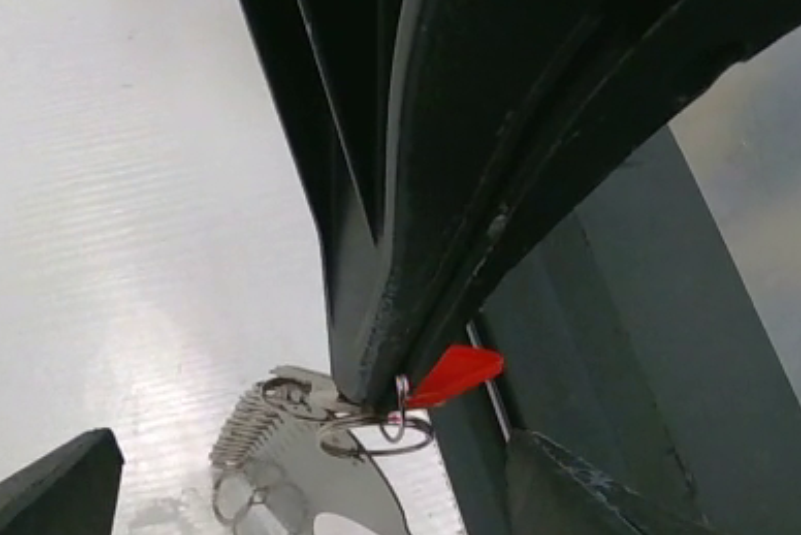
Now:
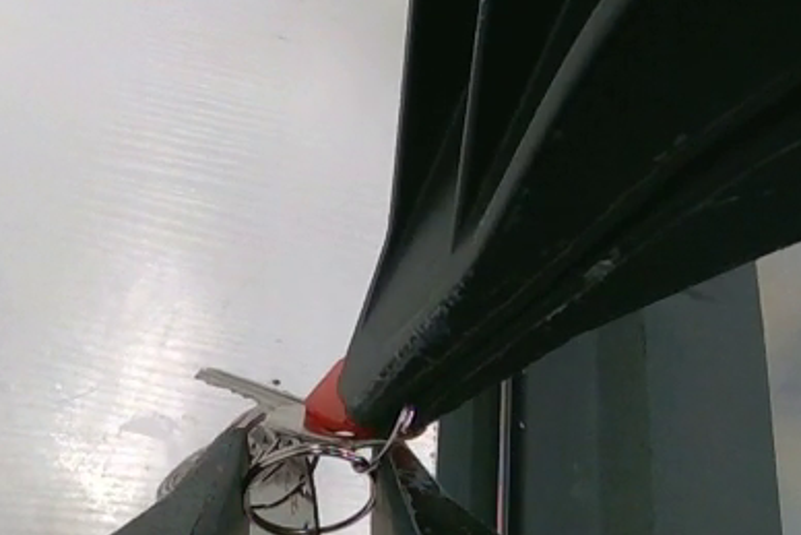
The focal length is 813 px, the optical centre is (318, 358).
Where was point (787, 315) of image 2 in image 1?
[708, 145]
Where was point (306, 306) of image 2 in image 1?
[253, 335]
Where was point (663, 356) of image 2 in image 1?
[606, 236]
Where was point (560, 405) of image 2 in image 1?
[527, 326]
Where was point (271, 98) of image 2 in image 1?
[139, 148]
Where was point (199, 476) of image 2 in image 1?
on the gripper
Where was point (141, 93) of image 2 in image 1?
[15, 198]
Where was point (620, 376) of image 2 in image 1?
[572, 274]
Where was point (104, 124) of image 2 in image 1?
out of view
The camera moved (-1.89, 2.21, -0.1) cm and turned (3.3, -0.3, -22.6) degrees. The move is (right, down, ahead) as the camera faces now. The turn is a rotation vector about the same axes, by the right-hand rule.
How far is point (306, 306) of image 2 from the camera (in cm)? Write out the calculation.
In image 1: (253, 335)
Lens distortion: small
Without the rotation = (253, 335) rotated by (-3.3, 0.3, 22.6) degrees = (262, 358)
Shift in y = 358 − 306 = 52 px
Pixels from centre = 358 − 358 = 0 px
Depth = (focal length × move down − pixels from centre × move ahead) / shift = (813 × 2.21 − 0 × (-0.1)) / 52 = (1796.73 − 0) / 52 = 1796.73 / 52 = 34.6 cm
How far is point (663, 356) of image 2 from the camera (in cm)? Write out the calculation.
In image 1: (606, 236)
Lens distortion: small
Without the rotation = (606, 236) rotated by (-3.3, 0.3, 22.6) degrees = (626, 403)
Shift in y = 403 − 356 = 47 px
Pixels from centre = 403 − 358 = 45 px
Depth = (focal length × move down − pixels from centre × move ahead) / shift = (813 × 2.21 − 45 × (-0.1)) / 47 = (1796.73 − (-4.5)) / 47 = 1801.23 / 47 = 38.3 cm
